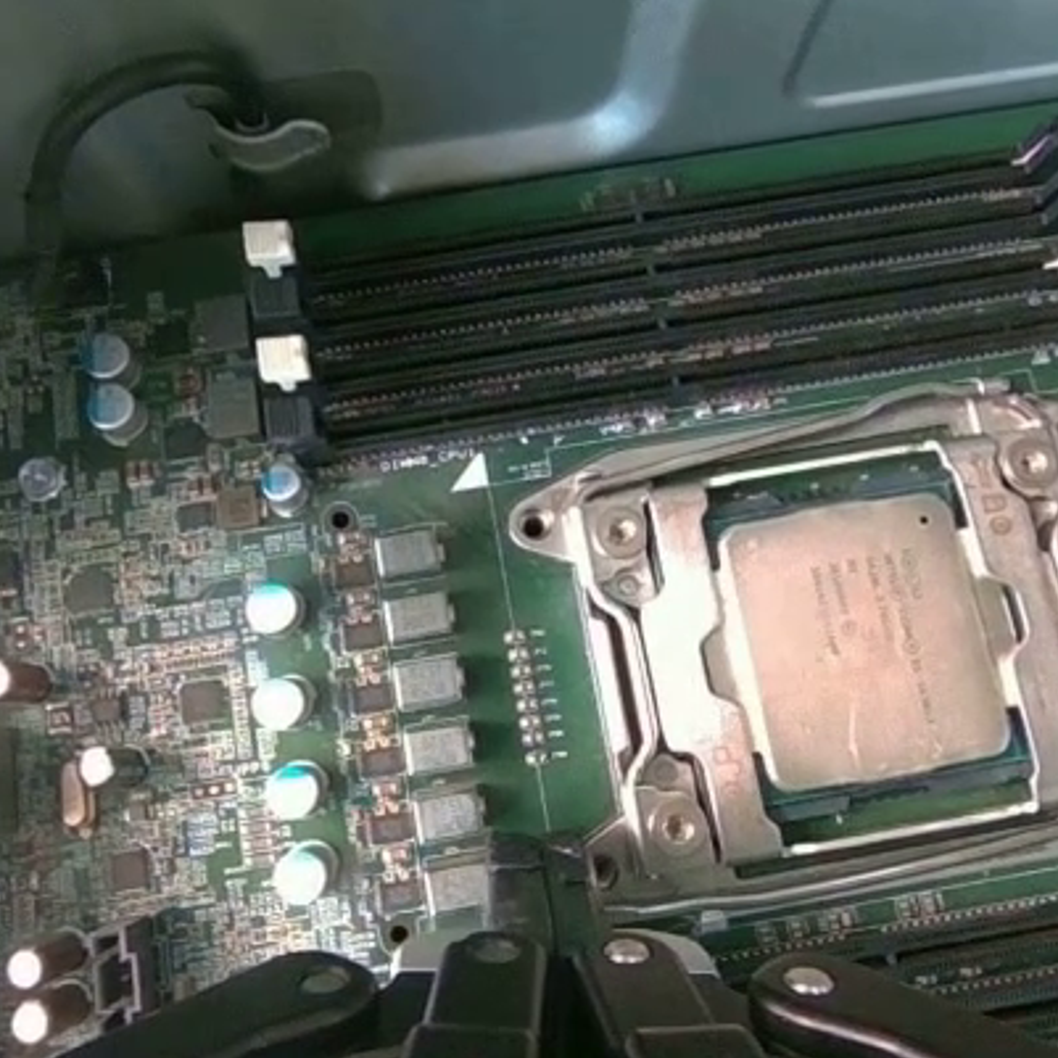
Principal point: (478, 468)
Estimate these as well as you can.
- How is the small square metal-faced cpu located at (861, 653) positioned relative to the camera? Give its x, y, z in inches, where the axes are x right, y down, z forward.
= [2.3, 1.1, 6.4]
